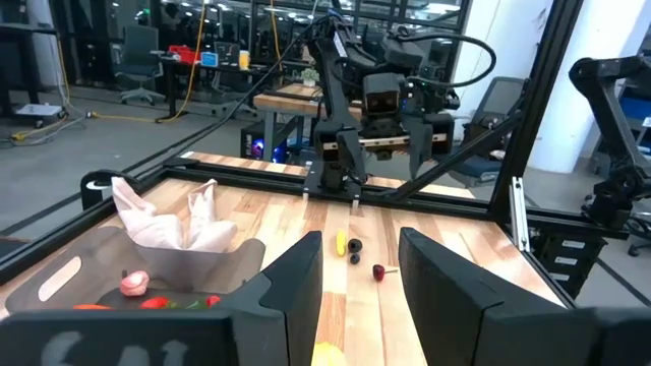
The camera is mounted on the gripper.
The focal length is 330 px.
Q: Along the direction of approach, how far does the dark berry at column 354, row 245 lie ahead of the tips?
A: 37.4 centimeters
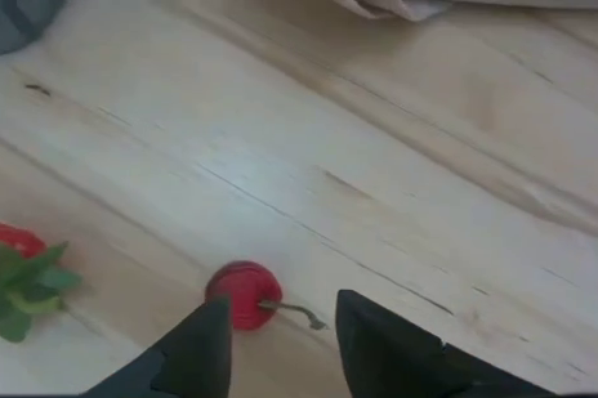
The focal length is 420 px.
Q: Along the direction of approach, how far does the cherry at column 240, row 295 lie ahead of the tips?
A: 2.4 centimeters
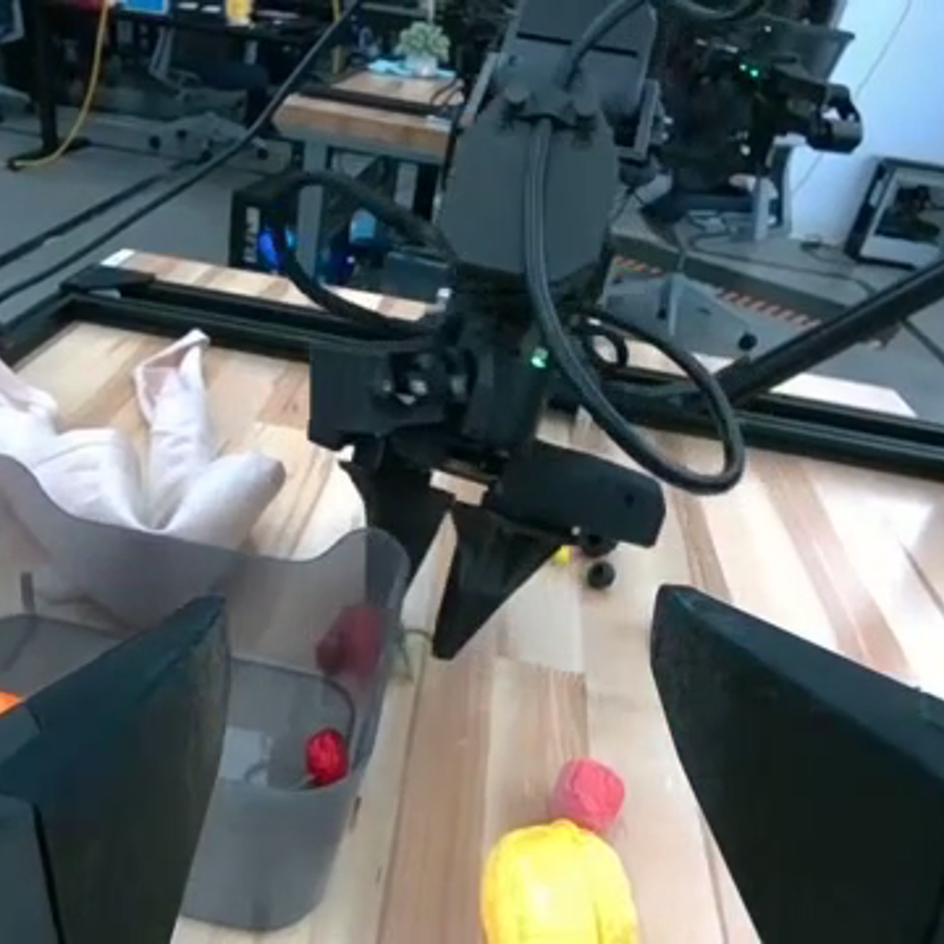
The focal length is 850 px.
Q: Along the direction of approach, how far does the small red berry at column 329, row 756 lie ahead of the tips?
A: 17.2 centimeters
